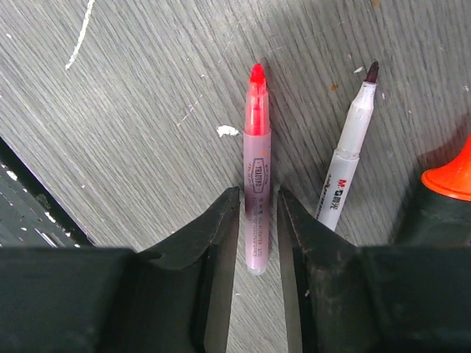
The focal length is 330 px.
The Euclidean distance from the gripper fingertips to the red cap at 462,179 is 3.2 inches.
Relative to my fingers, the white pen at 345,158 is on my right.
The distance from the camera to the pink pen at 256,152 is 5.0 inches.
